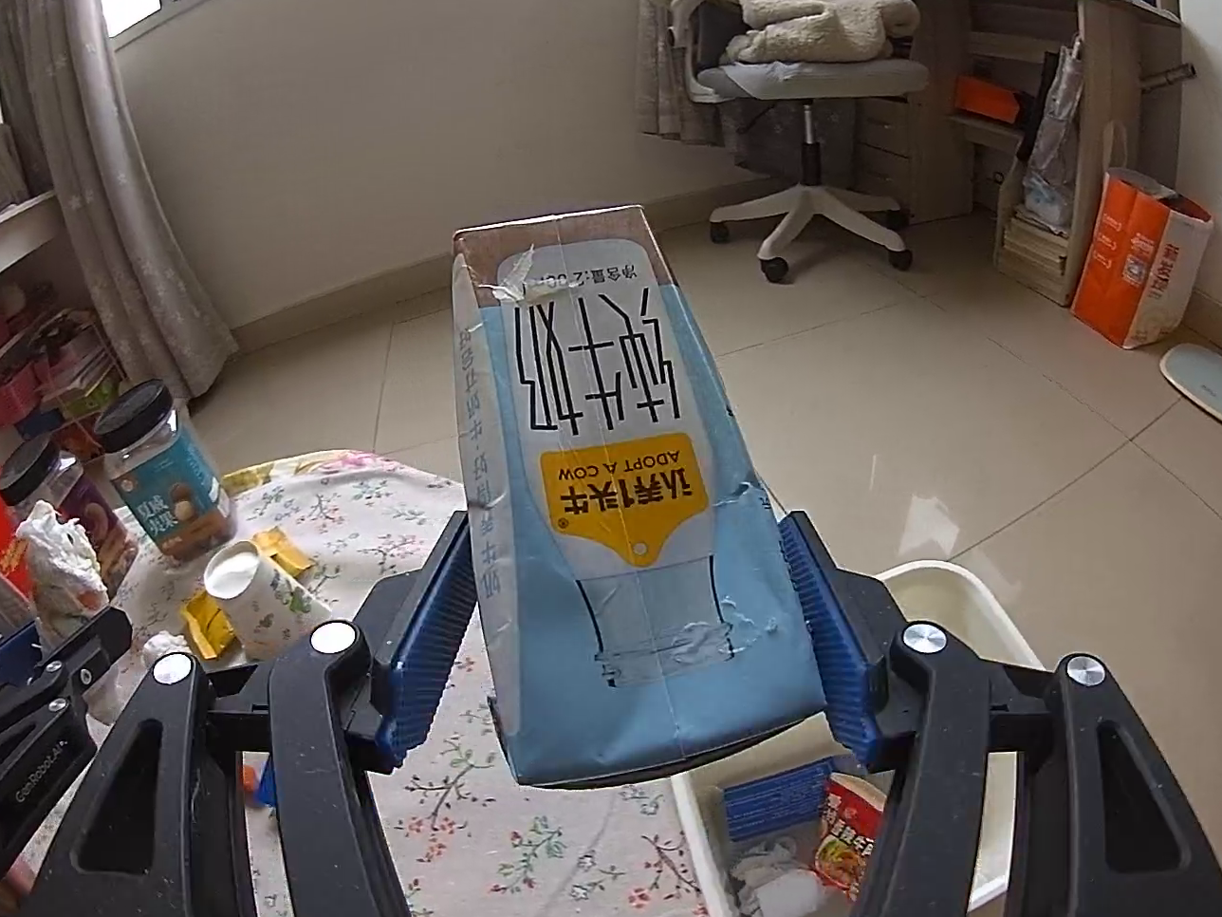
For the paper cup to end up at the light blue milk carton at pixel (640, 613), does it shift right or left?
right
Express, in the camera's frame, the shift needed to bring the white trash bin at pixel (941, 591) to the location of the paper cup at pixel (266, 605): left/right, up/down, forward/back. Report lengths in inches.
17.9 inches to the left, 0.5 inches down, 0.4 inches back
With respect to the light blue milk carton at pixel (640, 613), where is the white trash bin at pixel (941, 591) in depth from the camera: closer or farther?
farther
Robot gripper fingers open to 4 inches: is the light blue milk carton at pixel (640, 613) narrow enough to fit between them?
yep
